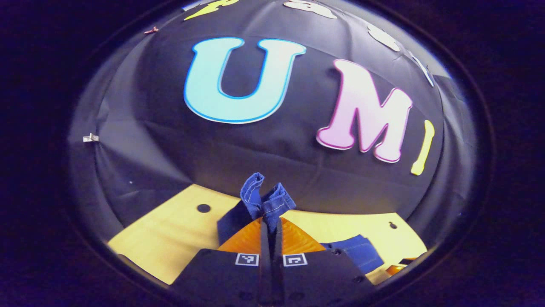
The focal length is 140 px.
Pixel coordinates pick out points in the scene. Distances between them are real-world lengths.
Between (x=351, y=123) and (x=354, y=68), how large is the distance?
18.7 cm

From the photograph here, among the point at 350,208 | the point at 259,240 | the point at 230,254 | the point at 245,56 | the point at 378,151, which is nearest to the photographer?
the point at 230,254

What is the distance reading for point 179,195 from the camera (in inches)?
17.65

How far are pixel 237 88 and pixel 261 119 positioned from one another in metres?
0.12

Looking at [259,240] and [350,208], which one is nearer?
[259,240]

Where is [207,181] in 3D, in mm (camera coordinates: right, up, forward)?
(-261, -115, 505)

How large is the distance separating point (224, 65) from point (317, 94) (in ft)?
0.88

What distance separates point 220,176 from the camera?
474mm

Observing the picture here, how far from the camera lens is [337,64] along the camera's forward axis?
25.3 cm

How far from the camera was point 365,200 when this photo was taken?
0.45 meters

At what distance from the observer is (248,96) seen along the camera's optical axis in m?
0.31

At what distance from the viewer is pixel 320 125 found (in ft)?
1.07

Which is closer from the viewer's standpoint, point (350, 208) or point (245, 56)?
point (245, 56)

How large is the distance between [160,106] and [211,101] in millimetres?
241

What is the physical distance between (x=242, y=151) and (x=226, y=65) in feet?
0.97

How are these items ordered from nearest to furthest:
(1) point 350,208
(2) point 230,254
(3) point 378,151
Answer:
(2) point 230,254 → (3) point 378,151 → (1) point 350,208

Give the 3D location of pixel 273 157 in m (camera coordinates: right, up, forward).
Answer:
(0.005, -0.006, 0.393)

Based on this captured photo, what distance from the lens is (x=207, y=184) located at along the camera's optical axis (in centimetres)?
52.2

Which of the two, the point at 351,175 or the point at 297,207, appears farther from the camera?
the point at 297,207

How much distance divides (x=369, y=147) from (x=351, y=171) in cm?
10.5

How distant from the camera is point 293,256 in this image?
63 millimetres

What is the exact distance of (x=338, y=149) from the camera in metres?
0.35

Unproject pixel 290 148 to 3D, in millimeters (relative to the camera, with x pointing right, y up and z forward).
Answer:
(51, 23, 370)
